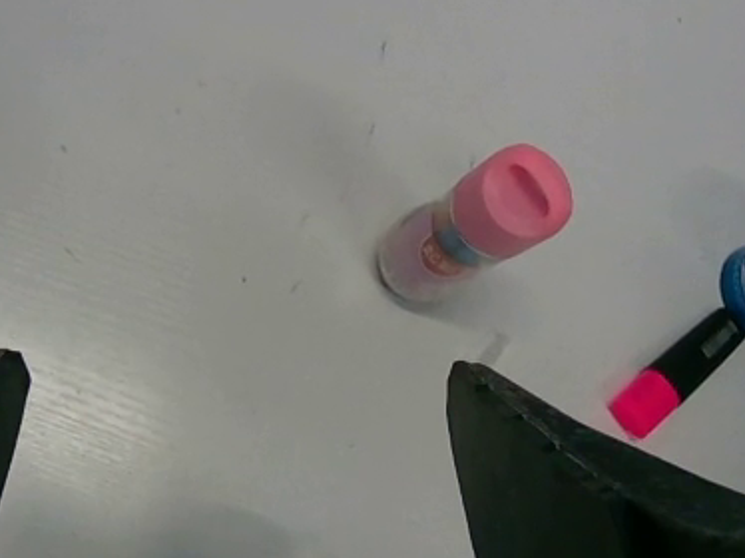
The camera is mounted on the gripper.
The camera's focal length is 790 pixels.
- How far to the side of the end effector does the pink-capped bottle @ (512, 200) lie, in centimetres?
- 10.5 centimetres right
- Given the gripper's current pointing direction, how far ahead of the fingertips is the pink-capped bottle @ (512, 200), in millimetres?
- ~144 millimetres
